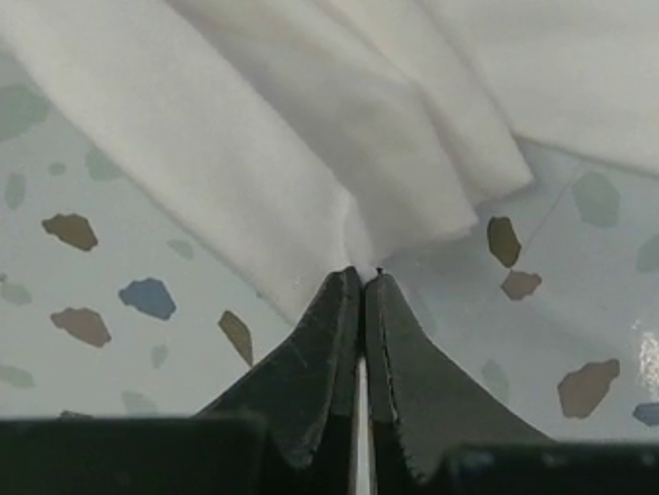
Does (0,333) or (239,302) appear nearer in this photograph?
(239,302)

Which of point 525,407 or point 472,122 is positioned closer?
point 472,122

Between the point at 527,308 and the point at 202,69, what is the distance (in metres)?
0.105

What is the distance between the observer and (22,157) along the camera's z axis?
0.793 ft

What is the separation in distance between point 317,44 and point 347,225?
5.3 cm

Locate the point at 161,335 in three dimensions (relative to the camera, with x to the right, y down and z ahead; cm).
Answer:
(-5.2, 2.7, 24.3)

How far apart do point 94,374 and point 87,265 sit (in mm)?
36

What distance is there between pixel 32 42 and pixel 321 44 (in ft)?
0.227

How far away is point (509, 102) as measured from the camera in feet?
0.638

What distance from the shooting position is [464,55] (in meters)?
0.193

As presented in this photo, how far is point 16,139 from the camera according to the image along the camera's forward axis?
24.1 cm

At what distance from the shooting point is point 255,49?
7.71 inches

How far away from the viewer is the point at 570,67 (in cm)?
18.8

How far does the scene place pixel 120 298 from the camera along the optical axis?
0.800 ft

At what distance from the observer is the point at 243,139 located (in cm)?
17.6

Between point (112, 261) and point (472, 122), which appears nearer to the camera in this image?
point (472, 122)

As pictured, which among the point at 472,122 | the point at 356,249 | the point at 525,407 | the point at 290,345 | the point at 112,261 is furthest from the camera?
the point at 112,261

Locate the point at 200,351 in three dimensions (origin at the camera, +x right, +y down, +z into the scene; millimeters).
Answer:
(-39, 31, 241)

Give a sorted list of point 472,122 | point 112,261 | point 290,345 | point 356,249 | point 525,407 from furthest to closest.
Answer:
point 112,261 > point 525,407 > point 472,122 > point 356,249 > point 290,345

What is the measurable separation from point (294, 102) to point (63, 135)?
0.084m

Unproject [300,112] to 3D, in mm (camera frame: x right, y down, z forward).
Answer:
(-7, -34, 191)

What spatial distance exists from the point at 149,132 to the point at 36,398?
0.417 ft

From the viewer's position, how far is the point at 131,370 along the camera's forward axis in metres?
0.249
